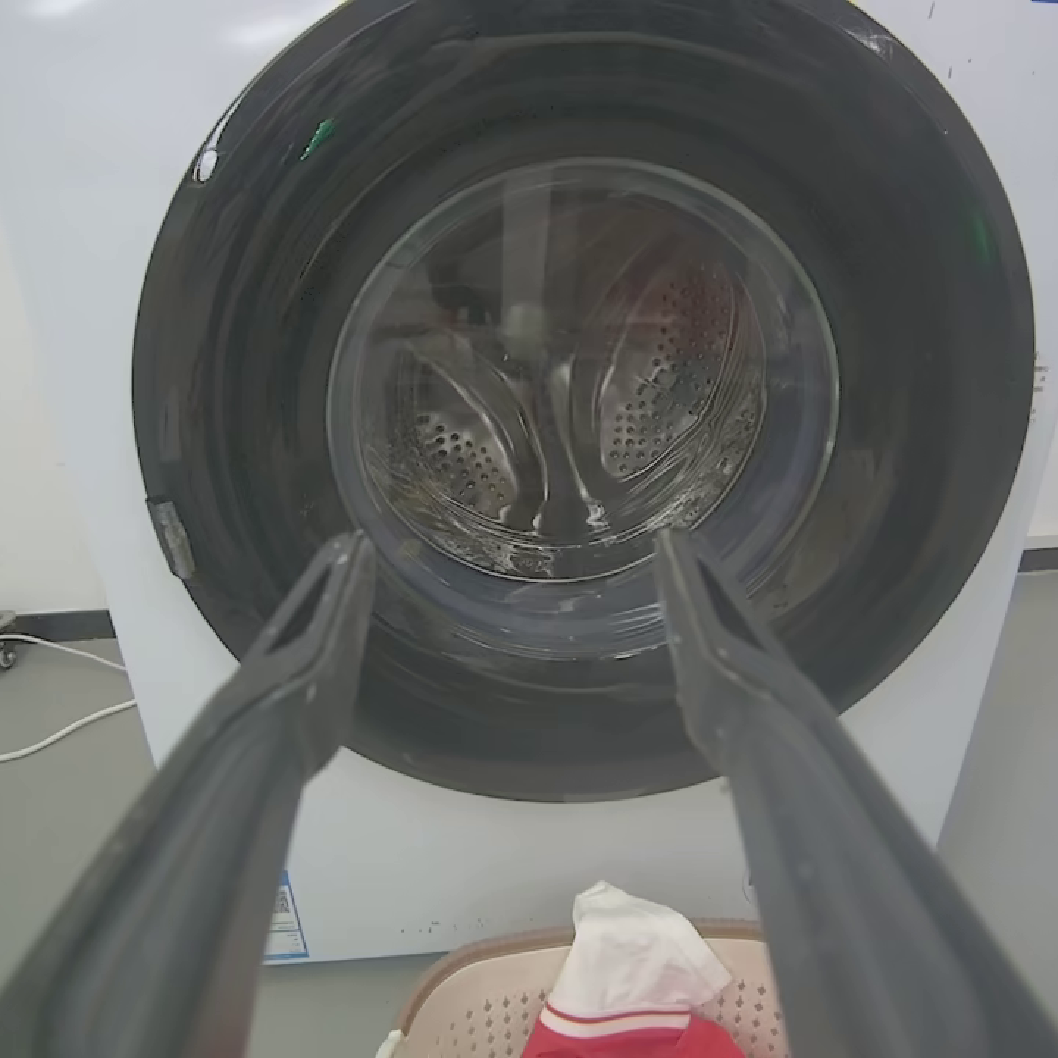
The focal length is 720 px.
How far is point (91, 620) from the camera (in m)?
1.121
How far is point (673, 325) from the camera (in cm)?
45.0
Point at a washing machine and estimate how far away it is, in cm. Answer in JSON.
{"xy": [517, 281], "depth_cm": 42.7}
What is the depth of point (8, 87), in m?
0.340
